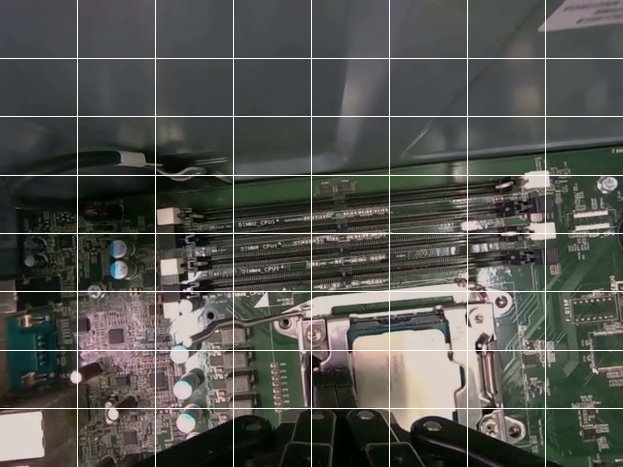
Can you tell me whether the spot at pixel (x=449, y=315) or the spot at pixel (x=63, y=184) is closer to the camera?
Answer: The spot at pixel (x=63, y=184).
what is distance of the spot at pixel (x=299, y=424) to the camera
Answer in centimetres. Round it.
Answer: 10 centimeters.
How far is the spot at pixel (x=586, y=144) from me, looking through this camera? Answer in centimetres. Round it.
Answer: 16 centimeters.
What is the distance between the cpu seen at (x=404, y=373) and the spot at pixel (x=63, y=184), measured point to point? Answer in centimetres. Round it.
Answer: 15 centimeters.
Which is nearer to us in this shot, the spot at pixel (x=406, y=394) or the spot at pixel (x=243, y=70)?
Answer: The spot at pixel (x=243, y=70).
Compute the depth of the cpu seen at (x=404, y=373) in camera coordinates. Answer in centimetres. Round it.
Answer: 16 centimeters.
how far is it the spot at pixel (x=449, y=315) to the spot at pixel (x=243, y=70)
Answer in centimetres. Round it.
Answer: 13 centimeters.
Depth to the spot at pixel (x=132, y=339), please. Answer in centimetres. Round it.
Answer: 17 centimeters.
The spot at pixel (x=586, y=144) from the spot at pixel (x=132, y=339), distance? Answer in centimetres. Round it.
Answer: 21 centimeters.
